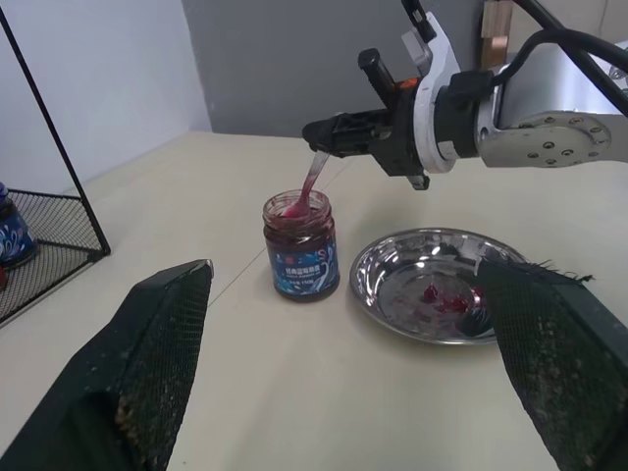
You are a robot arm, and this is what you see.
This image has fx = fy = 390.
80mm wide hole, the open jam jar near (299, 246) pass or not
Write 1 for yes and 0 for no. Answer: 1
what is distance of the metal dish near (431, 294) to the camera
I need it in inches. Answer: 11.7in
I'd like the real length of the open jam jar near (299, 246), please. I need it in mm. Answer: 87mm
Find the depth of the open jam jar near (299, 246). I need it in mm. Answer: 285mm
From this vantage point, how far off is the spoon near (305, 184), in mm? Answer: 304mm
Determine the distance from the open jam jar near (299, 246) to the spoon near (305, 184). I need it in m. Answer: 0.052m
